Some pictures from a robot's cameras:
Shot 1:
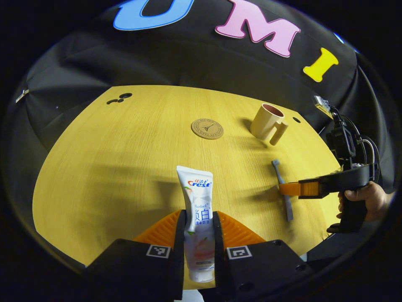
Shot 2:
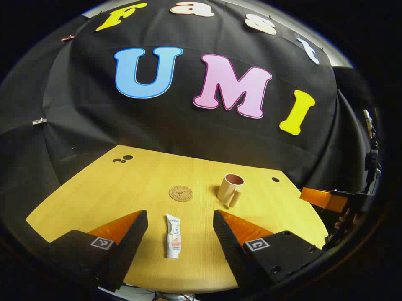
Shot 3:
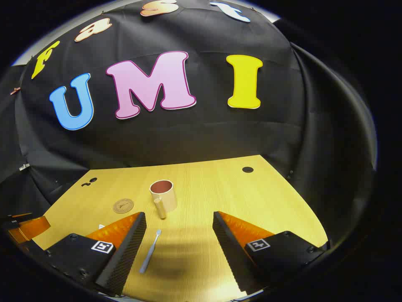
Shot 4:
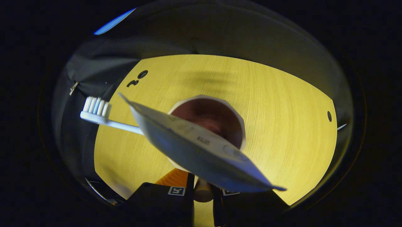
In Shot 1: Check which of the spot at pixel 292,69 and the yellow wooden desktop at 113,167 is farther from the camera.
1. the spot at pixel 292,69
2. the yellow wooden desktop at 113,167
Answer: 1. the spot at pixel 292,69
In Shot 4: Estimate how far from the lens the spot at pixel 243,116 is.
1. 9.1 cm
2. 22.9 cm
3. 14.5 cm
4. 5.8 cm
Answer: 2. 22.9 cm
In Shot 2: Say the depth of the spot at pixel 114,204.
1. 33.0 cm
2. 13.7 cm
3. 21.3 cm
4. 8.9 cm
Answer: 1. 33.0 cm
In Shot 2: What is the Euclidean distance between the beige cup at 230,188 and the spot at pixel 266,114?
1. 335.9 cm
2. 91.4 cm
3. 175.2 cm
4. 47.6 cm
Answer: 4. 47.6 cm
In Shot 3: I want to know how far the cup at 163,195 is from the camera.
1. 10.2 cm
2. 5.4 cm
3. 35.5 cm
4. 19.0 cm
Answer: 3. 35.5 cm
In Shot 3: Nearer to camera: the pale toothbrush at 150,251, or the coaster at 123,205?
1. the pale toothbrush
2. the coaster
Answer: 1. the pale toothbrush
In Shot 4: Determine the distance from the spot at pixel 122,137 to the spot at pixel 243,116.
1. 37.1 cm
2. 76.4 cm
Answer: 1. 37.1 cm
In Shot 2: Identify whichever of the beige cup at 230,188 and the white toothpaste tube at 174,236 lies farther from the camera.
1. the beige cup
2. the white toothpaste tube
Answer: 1. the beige cup
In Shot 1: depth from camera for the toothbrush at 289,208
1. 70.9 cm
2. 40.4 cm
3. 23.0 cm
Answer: 3. 23.0 cm
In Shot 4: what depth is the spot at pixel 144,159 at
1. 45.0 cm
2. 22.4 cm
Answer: 2. 22.4 cm
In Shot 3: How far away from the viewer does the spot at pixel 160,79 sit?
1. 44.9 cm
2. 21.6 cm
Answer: 1. 44.9 cm
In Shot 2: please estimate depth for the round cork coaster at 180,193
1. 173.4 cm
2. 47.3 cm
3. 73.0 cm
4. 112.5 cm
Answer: 2. 47.3 cm
